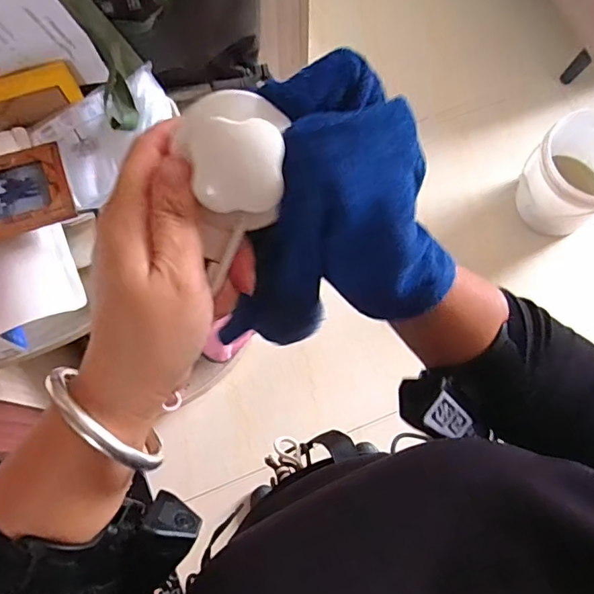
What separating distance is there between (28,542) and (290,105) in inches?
9.00

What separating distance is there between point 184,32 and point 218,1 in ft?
0.178

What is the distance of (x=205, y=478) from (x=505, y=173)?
1.153 m

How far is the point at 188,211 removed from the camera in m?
0.224

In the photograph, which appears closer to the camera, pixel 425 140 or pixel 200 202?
pixel 200 202

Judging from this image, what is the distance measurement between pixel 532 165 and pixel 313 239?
123.4 cm

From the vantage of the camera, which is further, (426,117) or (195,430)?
(426,117)

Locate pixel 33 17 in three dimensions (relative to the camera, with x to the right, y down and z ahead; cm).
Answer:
(-26.6, -28.0, 55.1)

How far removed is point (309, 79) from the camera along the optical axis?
0.753 ft

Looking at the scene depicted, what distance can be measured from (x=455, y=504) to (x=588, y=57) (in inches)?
58.83

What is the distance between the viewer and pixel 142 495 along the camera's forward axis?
0.943ft

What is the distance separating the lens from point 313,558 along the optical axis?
22.5 cm

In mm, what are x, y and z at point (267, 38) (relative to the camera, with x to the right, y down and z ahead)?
(-47, -433, 899)

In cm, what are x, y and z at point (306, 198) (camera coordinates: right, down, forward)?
(0.5, -4.4, 23.4)

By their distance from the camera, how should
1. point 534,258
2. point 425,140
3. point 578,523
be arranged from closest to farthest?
point 578,523 < point 534,258 < point 425,140

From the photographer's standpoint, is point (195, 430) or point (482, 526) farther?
point (195, 430)

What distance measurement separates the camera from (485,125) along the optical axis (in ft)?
5.090

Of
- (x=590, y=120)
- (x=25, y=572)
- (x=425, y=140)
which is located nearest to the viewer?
(x=25, y=572)

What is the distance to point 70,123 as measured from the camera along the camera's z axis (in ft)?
2.184

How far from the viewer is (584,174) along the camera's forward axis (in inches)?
53.17

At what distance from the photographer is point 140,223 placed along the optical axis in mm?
222

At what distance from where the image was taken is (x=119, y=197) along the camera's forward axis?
0.223 metres

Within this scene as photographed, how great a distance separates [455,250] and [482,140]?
12.91 inches
